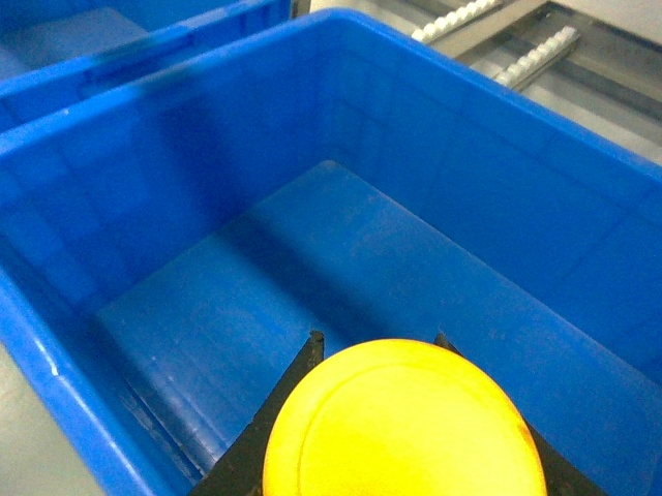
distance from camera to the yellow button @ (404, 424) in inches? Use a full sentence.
From the lens, the yellow button @ (404, 424) is about 2.5 in away.
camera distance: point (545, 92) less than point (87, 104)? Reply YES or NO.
NO
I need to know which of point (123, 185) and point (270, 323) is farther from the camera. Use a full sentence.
Of point (123, 185) and point (270, 323), the camera is farther from point (270, 323).
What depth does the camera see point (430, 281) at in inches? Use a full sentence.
In camera coordinates, point (430, 281) has a depth of 15.3 in.
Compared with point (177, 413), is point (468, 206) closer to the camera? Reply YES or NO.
NO
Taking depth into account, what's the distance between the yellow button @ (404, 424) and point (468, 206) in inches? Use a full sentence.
The distance from the yellow button @ (404, 424) to point (468, 206) is 13.3 in.
